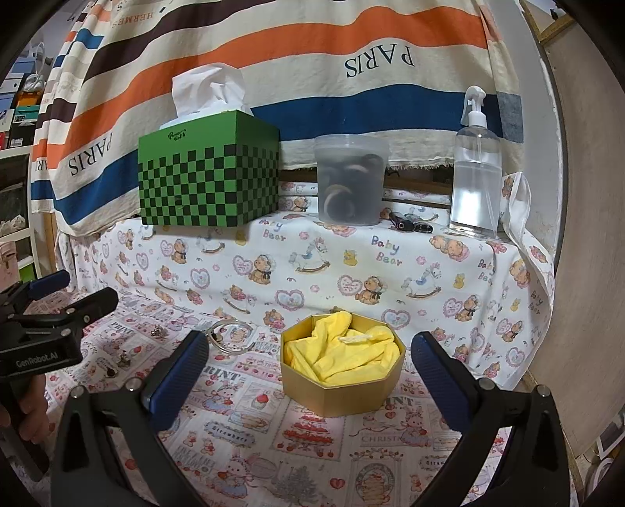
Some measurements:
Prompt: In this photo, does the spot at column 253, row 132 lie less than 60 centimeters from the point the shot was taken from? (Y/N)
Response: Y

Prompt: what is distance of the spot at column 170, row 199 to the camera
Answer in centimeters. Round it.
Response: 26 centimeters

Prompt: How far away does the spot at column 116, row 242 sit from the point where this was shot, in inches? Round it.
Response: 13 inches

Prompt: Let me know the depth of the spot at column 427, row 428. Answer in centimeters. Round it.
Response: 15 centimeters

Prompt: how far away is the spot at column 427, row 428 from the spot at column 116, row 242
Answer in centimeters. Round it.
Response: 53 centimeters

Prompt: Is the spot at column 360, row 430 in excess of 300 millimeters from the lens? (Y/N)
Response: N

